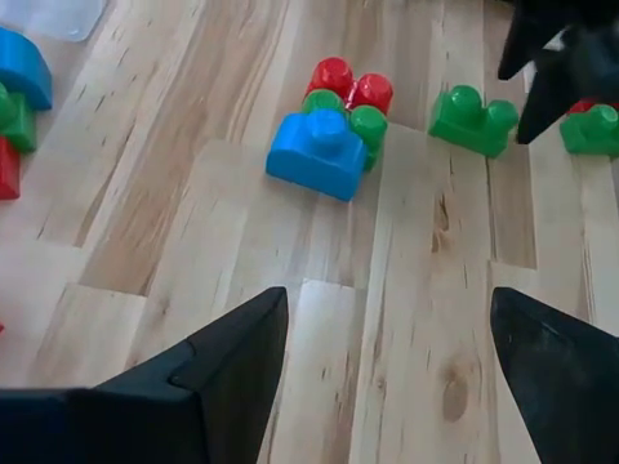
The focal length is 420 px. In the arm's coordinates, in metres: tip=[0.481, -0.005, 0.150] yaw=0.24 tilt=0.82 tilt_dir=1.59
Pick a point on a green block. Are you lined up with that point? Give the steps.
Green block: pixel (470, 124)
Going straight down, the gripper lands at: (312, 379)
Offset right in the picture ≈ 0.113 m
Offset up in the picture ≈ 0.193 m
Picture right, in the arm's axes = (cos(yaw), sin(yaw)) = (cos(0.24), sin(0.24)) = (0.971, 0.238)
Picture up, in the arm's axes = (-sin(yaw), cos(yaw)) = (-0.238, 0.971)
Move = offset right × picture right + offset up × picture up = 0.113 × (0.971, 0.238) + 0.193 × (-0.238, 0.971) = (0.064, 0.214) m
Target = tip + move = (0.481, -0.005) + (0.064, 0.214) = (0.545, 0.209) m
Length of the move = √(0.064² + 0.214²) = 0.223 m
Lined up (within 0.02 m)? 0.223 ≥ 0.02, so no
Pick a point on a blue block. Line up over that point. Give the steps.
Blue block: pixel (317, 155)
Going straight down, the gripper lands at: (312, 379)
Offset right in the picture ≈ -0.008 m
Offset up in the picture ≈ 0.130 m
Picture right, in the arm's axes = (cos(yaw), sin(yaw)) = (cos(0.24), sin(0.24)) = (0.971, 0.238)
Picture up, in the arm's axes = (-sin(yaw), cos(yaw)) = (-0.238, 0.971)
Move = offset right × picture right + offset up × picture up = -0.008 × (0.971, 0.238) + 0.130 × (-0.238, 0.971) = (-0.039, 0.124) m
Target = tip + move = (0.481, -0.005) + (-0.039, 0.124) = (0.442, 0.119) m
Length of the move = √((-0.039)² + 0.124²) = 0.130 m
Lined up to begin with (within 0.02 m)? 0.130 ≥ 0.02, so no
